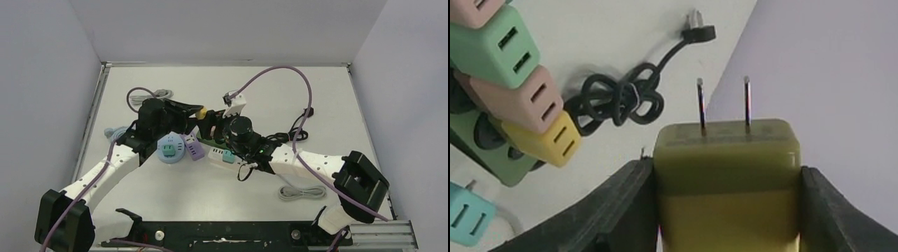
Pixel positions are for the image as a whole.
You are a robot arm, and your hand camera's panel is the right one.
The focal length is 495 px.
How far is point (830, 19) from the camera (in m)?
0.866
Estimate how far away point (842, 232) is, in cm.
9.0
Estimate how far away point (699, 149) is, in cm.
13.2
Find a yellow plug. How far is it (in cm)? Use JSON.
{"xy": [727, 202], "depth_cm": 13.5}
